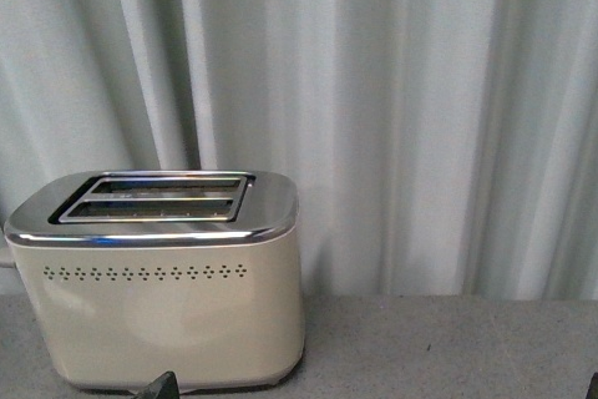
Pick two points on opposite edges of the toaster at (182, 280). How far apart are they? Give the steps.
Physical size: about 23.7 cm
Endpoints: (25, 285), (299, 277)
Apparent size = sqrt((299 - 25)^2 + (285 - 277)^2) = 274 px
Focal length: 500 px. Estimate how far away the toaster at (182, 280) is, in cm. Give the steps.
Distance from the camera = focal length * physical size / apparent size = 500 * 23.7 / 274 = 43.2 cm
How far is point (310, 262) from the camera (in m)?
0.67
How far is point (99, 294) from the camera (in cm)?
42.5
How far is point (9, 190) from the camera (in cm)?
62.3
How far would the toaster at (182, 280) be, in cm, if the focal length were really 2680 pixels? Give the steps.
Distance from the camera = focal length * physical size / apparent size = 2680 * 23.7 / 274 = 231.8 cm
